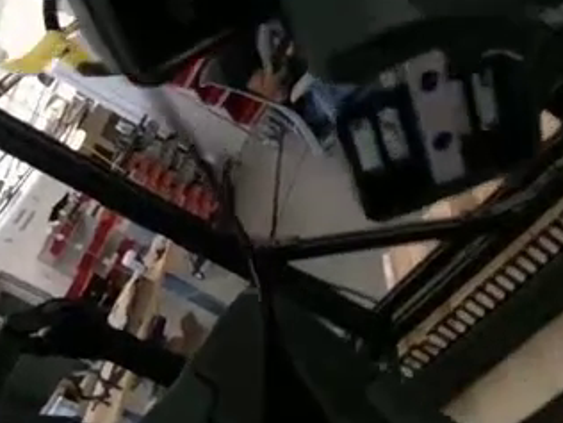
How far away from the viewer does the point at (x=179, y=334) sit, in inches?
151.4 in.
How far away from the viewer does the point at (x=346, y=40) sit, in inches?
5.8 in.
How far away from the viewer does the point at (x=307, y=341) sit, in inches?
3.3 in.
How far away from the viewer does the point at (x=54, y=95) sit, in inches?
187.9 in.
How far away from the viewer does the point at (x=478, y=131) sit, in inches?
7.6 in.
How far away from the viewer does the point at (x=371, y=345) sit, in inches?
30.3 in.
